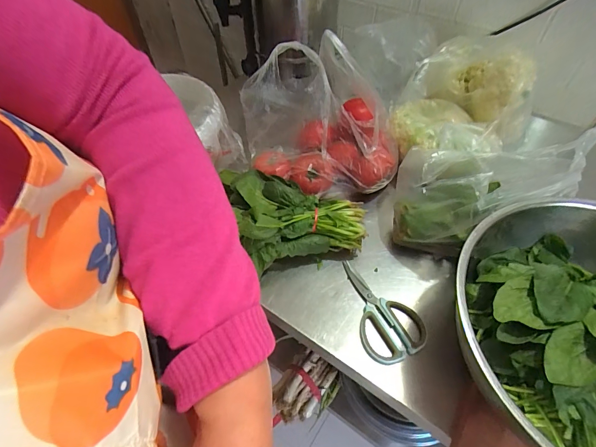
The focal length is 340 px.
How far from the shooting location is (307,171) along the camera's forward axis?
2.192 ft

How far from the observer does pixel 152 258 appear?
210mm

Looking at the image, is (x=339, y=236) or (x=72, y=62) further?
(x=339, y=236)

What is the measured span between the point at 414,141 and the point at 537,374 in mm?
438

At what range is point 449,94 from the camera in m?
0.78

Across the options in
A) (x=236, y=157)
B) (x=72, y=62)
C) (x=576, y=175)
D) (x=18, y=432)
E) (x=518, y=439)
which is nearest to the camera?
(x=18, y=432)

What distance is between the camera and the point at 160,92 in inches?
8.87

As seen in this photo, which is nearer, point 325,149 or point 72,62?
point 72,62

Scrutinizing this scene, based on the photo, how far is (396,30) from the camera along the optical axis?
75.0cm

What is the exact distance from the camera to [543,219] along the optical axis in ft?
1.70

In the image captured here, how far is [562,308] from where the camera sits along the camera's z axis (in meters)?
0.41

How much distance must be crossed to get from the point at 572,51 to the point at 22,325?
1.06 meters

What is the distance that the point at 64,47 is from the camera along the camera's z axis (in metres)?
0.19

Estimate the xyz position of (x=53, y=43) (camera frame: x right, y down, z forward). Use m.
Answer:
(-0.134, -0.098, 0.186)

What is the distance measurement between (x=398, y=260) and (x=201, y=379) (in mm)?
510

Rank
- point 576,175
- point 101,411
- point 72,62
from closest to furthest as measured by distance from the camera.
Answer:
point 101,411, point 72,62, point 576,175

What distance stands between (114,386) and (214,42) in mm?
1501

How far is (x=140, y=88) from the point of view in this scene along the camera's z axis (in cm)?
21.6

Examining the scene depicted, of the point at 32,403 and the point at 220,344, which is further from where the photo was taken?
the point at 220,344

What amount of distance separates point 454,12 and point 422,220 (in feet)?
1.95

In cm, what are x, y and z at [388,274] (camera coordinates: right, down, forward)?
(16.6, 9.4, 62.3)

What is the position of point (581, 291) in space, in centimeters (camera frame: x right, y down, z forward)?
(35.9, 8.5, 43.0)

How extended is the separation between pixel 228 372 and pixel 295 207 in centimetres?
42.6
